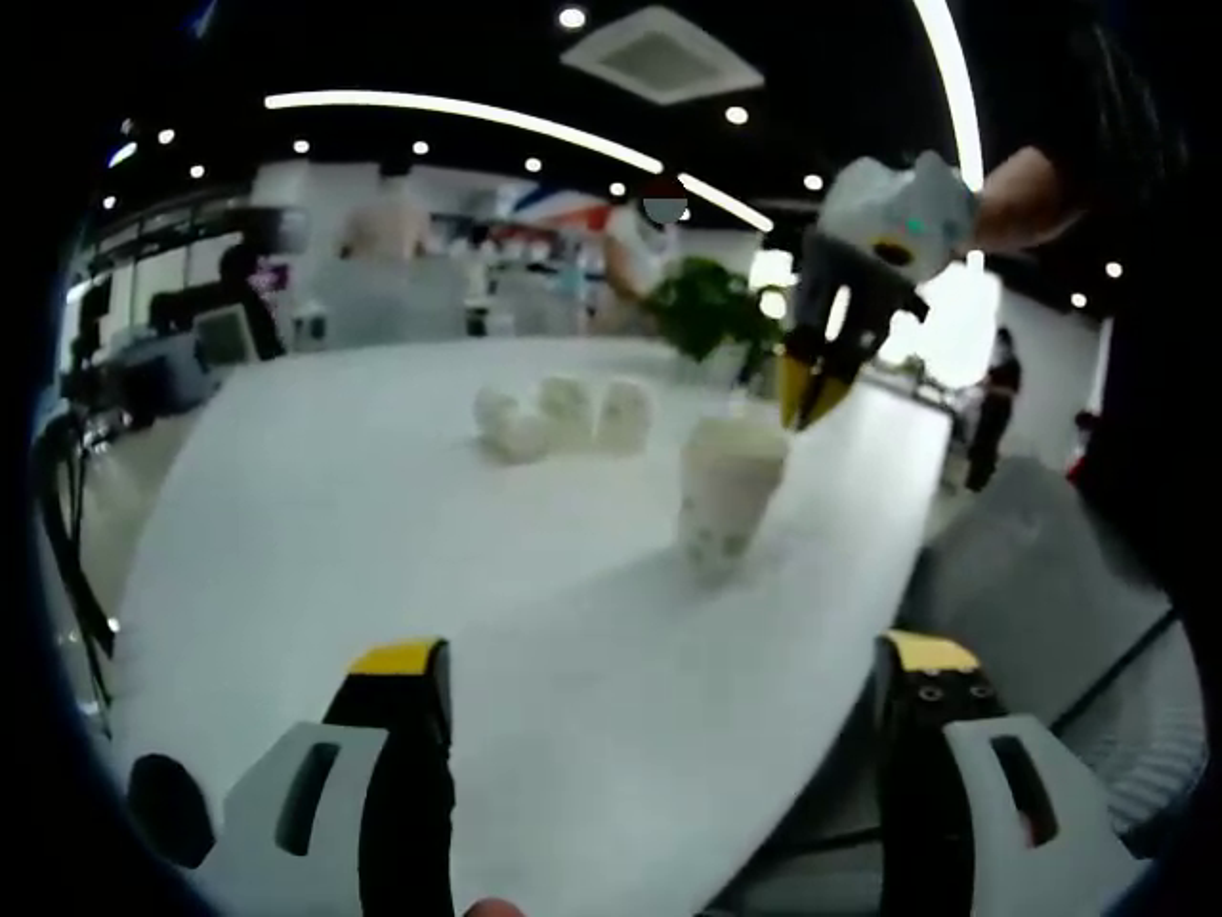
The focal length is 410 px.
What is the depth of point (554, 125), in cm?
271.8
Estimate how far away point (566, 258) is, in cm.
434.3
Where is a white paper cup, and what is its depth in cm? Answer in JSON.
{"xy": [736, 457], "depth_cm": 24.1}
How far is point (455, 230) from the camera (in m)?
3.908
